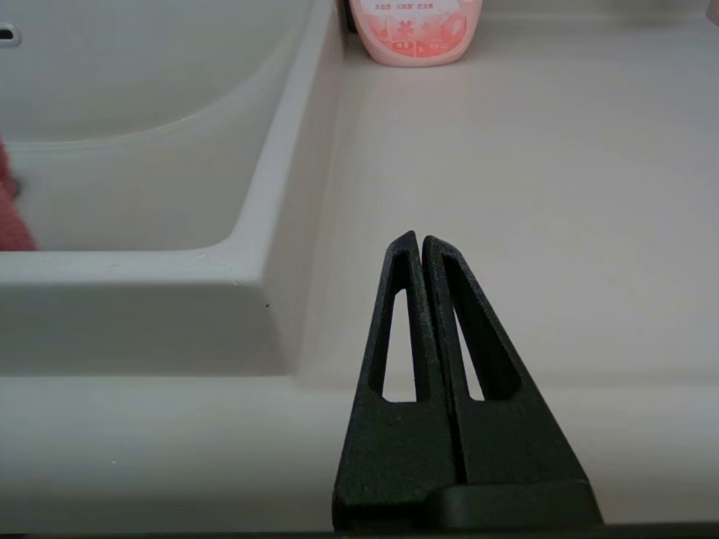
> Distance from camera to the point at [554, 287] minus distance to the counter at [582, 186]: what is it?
-5.1 cm
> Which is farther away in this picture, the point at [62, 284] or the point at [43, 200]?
the point at [43, 200]
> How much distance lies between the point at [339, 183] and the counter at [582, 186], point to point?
15.2 cm
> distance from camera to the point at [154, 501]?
17.9 cm
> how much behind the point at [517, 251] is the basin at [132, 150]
17.4 cm
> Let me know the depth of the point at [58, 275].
17.7 cm
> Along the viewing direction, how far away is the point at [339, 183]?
31.0 cm
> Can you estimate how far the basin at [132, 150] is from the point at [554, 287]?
37.1 cm
